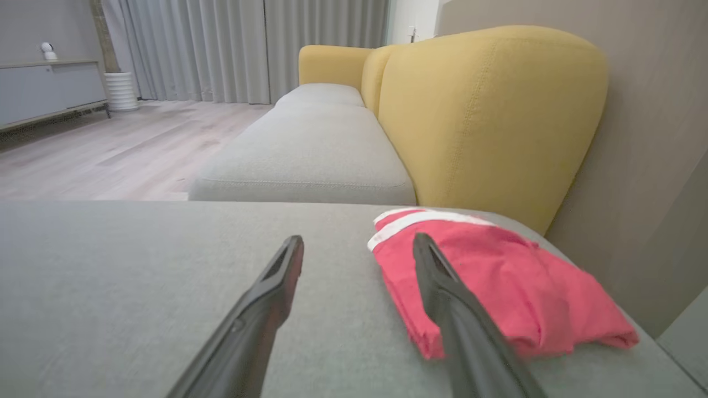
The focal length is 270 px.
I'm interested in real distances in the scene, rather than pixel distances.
The distance separating the spot at pixel (260, 68) and the spot at pixel (87, 79) is roughly 175cm.
Of the spot at pixel (129, 124) and the spot at pixel (342, 127), the shallower in depth is the spot at pixel (342, 127).
The 3D distance between the spot at pixel (129, 124) and the spot at pixel (193, 103) comes to 124cm.
Looking at the spot at pixel (193, 103) and the spot at pixel (604, 39), the camera sits closer to the spot at pixel (604, 39).
The depth of the spot at pixel (260, 68) is 339cm.
From the camera's viewpoint, the farther of the spot at pixel (536, 258) and the spot at pixel (87, 79) is the spot at pixel (87, 79).
A straight line from the spot at pixel (342, 127) to the spot at pixel (536, 258) would be 85cm long.
